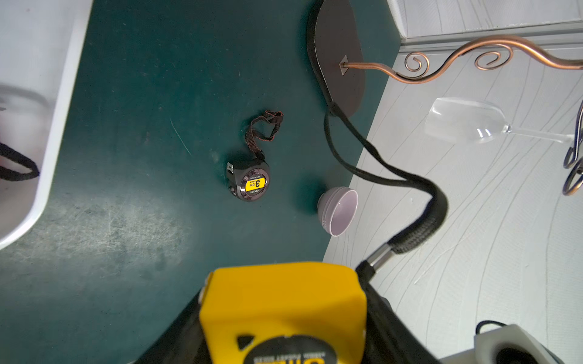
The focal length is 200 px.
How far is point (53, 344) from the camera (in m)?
0.222
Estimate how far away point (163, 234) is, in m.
0.267
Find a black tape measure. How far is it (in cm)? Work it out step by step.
Pixel: (247, 175)
Edges: (243, 200), (260, 116)
Size in pixels = sqrt((260 - 243)^2 + (200 - 116)^2) = 86 px
Physical size: about 12.3 cm
Depth = focal length * physical size / size in pixels = 200 * 12.3 / 86 = 28.6 cm
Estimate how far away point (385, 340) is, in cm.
6.5
